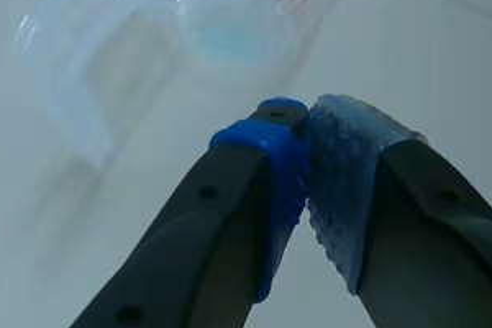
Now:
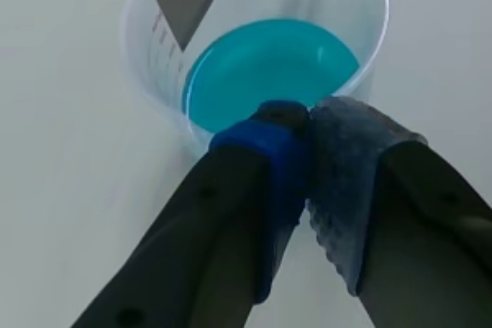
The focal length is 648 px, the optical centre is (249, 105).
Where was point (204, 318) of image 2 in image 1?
on the gripper
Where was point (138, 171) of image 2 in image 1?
out of view
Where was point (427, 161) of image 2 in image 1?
on the gripper
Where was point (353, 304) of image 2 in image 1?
out of view
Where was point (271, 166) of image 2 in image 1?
on the gripper
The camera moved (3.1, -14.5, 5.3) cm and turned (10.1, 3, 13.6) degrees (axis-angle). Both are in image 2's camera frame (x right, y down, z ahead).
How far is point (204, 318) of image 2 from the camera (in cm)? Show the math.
Match in image 1: it moves with the camera, so can't triangulate
Depth ≈ 7.5 cm
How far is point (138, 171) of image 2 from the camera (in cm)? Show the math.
Match in image 1: out of view, so can't triangulate
Depth ≈ 29.8 cm
